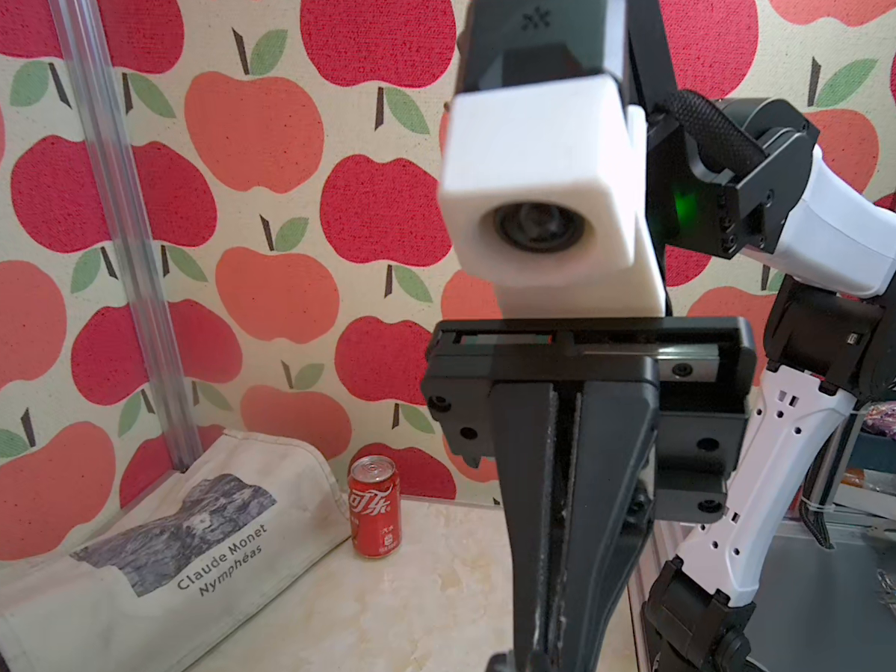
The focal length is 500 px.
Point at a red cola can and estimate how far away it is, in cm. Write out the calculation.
Position in the image: (374, 506)
Endpoints: (374, 454), (374, 558)
Size in the image = 558 - 454 = 104 px
Real size: about 12.7 cm
Depth = focal length * real size / size in the image = 500 * 12.7 / 104 = 61.1 cm
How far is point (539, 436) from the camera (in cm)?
13.5
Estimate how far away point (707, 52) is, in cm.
57.1
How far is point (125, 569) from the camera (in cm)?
51.6
